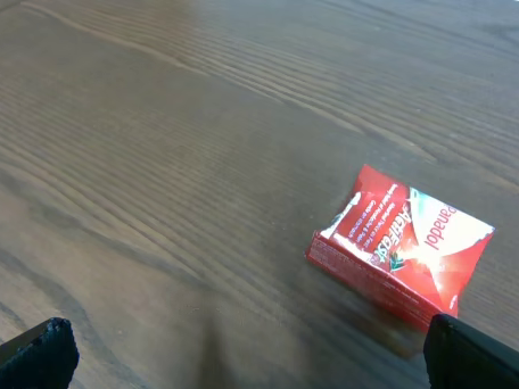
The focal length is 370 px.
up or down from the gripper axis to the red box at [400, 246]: down
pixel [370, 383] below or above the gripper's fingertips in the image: below
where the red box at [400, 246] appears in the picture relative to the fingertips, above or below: above
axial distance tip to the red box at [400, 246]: 10.1 cm
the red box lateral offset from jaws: 8.8 cm right
